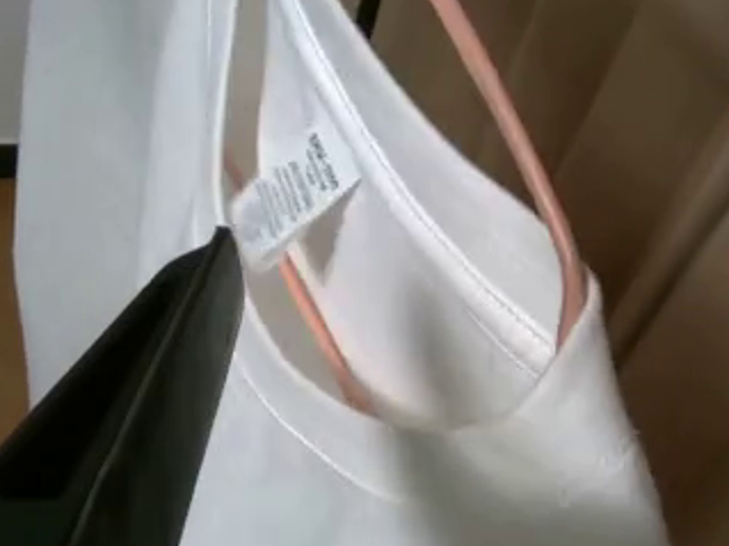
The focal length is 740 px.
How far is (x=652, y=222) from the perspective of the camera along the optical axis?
809 millimetres

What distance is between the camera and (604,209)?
0.867 metres

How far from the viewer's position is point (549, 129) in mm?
935

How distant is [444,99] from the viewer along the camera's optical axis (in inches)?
44.68

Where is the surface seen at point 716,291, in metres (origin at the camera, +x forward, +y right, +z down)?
(0.693, 0.352, 0.018)

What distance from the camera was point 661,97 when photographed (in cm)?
75.9

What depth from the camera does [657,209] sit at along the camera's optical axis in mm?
803

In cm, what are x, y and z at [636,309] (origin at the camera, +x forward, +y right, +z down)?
(78.3, 30.3, 4.1)

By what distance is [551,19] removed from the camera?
35.46 inches

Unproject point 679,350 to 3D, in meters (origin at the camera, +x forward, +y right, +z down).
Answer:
(0.744, 0.337, 0.083)

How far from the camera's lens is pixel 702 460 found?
777 millimetres

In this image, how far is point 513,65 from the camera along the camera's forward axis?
981 millimetres
